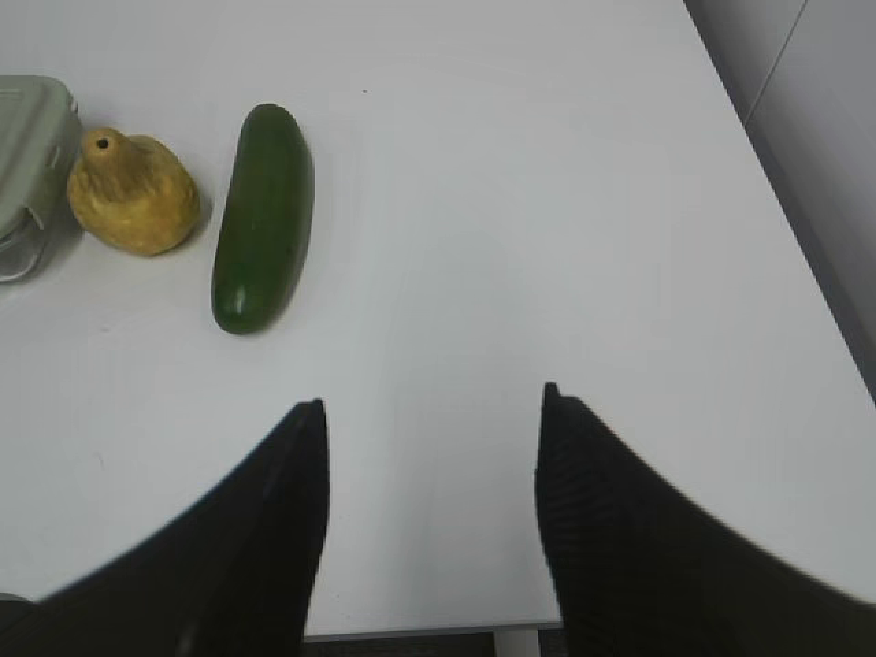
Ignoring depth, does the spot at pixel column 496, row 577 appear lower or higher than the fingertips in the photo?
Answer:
lower
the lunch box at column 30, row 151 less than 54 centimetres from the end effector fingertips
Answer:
yes
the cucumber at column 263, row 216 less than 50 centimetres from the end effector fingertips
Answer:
yes
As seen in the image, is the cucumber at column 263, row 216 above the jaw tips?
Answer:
yes
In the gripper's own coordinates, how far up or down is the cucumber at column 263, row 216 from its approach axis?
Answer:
4.5 centimetres down
